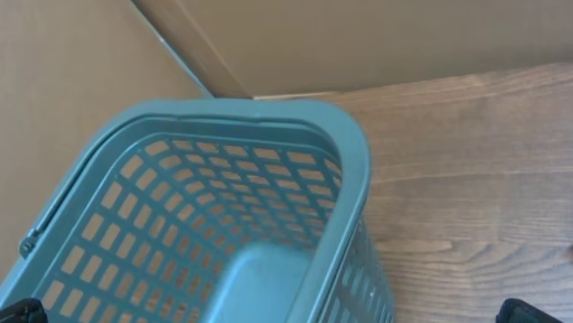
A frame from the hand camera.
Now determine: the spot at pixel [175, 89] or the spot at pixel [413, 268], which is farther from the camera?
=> The spot at pixel [175, 89].
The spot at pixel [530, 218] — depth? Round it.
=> The spot at pixel [530, 218] sits about 18 inches away.
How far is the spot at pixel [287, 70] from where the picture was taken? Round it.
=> Approximately 30 inches.
